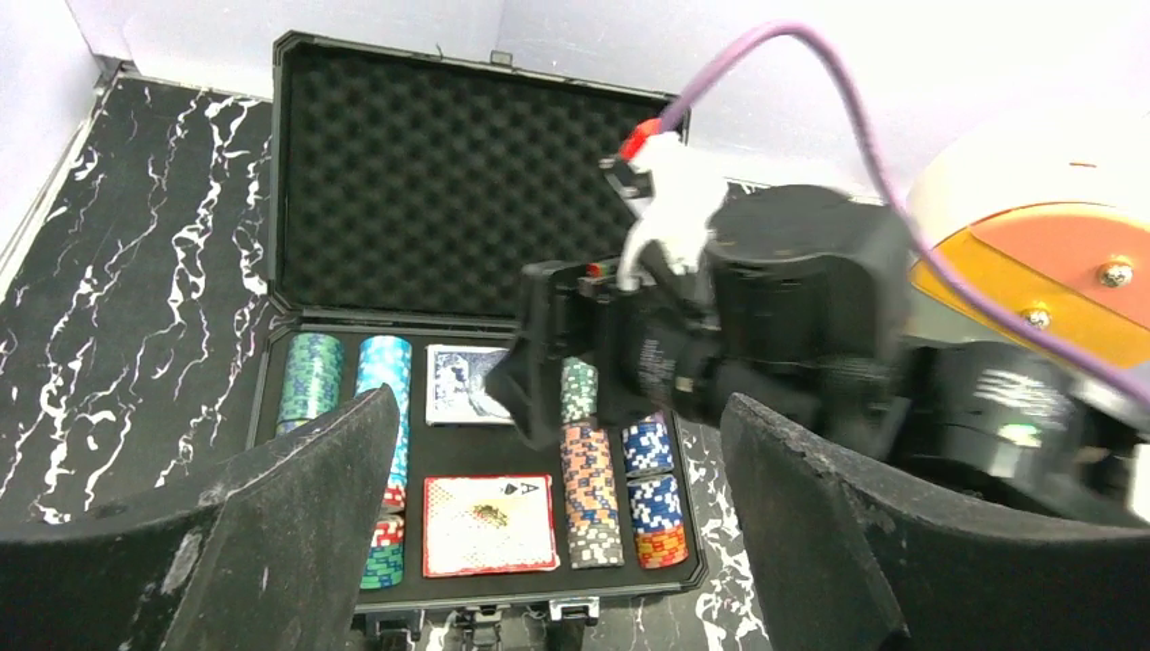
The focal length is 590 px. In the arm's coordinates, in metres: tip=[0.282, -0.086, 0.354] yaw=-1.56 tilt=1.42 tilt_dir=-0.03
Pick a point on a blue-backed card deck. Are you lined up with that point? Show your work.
Blue-backed card deck: pixel (461, 406)
Where the gripper would land if lowered vertically: (446, 572)
Offset right in the picture ~ 0.000 m
Offset up in the picture ~ 0.119 m
Picture right, in the arm's axes = (cos(yaw), sin(yaw)) = (cos(-1.56), sin(-1.56)) = (0.011, -1.000)
Picture up, in the arm's axes = (-sin(yaw), cos(yaw)) = (1.000, 0.011)
Move = offset right * picture right + offset up * picture up = 0.000 * (0.011, -1.000) + 0.119 * (1.000, 0.011) = (0.119, 0.001) m
Target = tip + move = (0.282, -0.086) + (0.119, 0.001) = (0.401, -0.085) m
Length of the move = sqrt(0.119**2 + 0.001**2) = 0.119 m
Lined up (within 0.02 m)? 0.119 >= 0.02, so no
